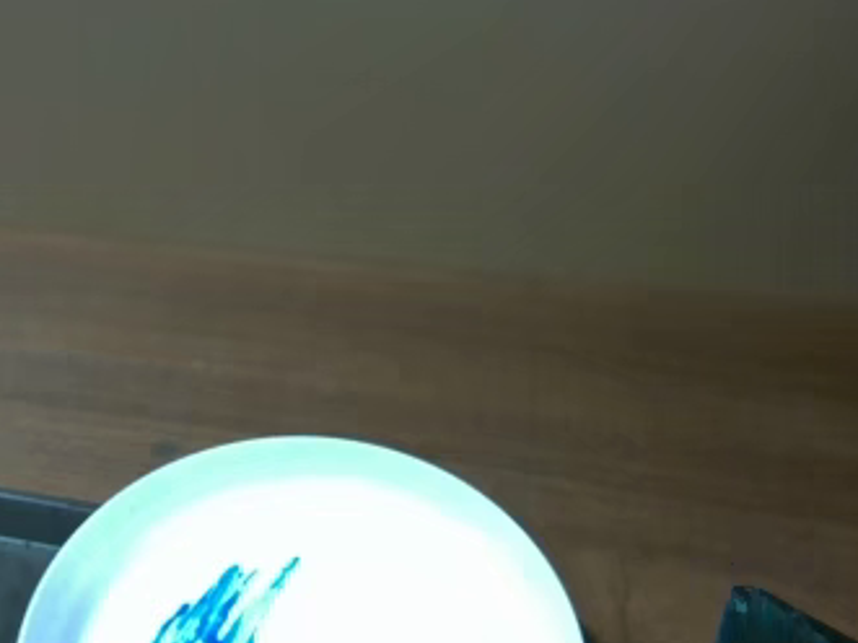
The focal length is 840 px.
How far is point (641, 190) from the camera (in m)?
0.578
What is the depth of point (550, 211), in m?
0.595
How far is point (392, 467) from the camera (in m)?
0.347
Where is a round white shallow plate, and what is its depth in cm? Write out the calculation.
Location: (301, 626)
Endpoints: (29, 611), (571, 611)
Size in the image = 571 - 29 = 542 px
Actual size ≈ 18.6 cm
Depth = focal length × actual size / size in the image = 840 × 18.6 / 542 = 28.8 cm
